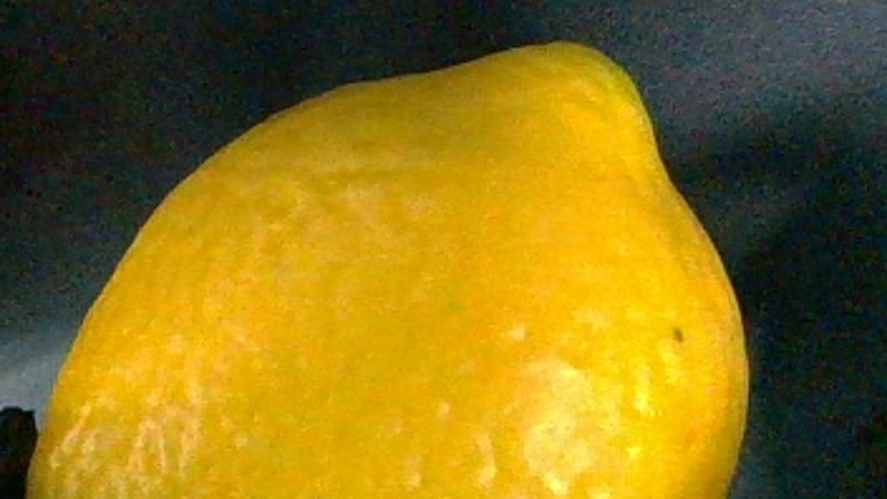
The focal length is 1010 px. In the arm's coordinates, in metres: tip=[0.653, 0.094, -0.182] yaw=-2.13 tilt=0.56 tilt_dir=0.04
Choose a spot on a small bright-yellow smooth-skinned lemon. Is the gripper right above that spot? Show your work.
Small bright-yellow smooth-skinned lemon: pixel (384, 470)
Where the gripper would land: (437, 451)
Offset right in the picture ≈ 0.003 m
Offset up in the picture ≈ 0.007 m
Picture right, in the arm's axes = (cos(yaw), sin(yaw)) = (cos(-2.13), sin(-2.13)) = (-0.531, -0.848)
Picture up, in the arm's axes = (-sin(yaw), cos(yaw)) = (0.848, -0.531)
Move = offset right × picture right + offset up × picture up = 0.003 × (-0.531, -0.848) + 0.007 × (0.848, -0.531) = (0.004, -0.006) m
New position = tip + move = (0.653, 0.094) + (0.004, -0.006) = (0.657, 0.088) m
Length of the move = √(0.004² + (-0.006)²) = 0.007 m
Lined up (within 0.02 m)? 0.007 < 0.02, so yes
